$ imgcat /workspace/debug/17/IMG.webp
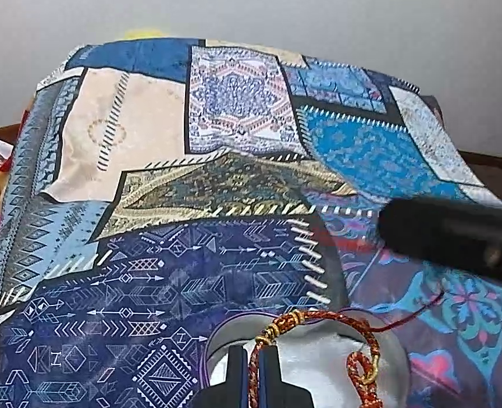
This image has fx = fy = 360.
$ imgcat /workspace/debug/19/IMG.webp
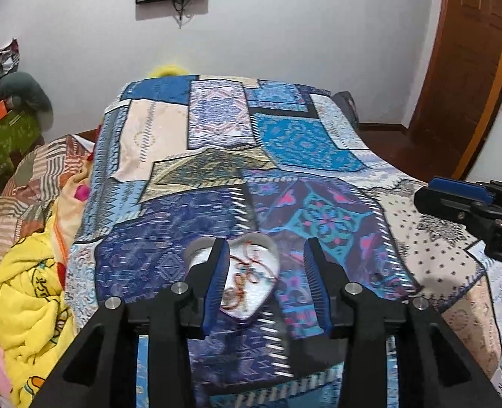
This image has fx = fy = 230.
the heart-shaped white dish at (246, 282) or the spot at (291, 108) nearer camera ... the heart-shaped white dish at (246, 282)
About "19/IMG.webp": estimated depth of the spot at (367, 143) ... 165.9 cm
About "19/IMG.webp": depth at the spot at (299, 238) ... 27.6 cm
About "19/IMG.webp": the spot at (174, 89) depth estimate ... 60.5 cm
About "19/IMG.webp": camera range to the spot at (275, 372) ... 17.2 cm
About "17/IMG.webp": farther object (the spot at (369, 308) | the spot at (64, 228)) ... the spot at (64, 228)
